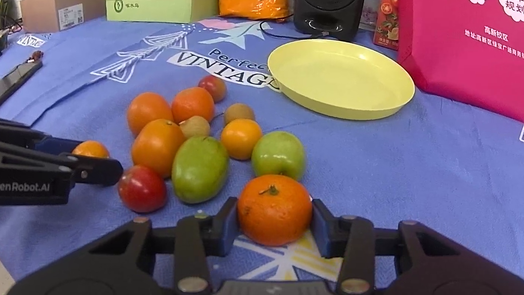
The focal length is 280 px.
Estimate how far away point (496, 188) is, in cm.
20.0
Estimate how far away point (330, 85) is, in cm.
32.5
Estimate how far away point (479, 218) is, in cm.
17.1
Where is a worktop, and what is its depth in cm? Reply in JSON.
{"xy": [438, 137], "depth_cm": 26.1}
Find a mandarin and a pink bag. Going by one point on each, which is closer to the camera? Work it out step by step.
Mandarin: pixel (274, 209), depth ≈ 12.2 cm
Pink bag: pixel (486, 3), depth ≈ 29.4 cm
Compare the depths: 12.2 < 29.4
Closer: mandarin
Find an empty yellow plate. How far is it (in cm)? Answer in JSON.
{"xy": [344, 84], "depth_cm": 33.2}
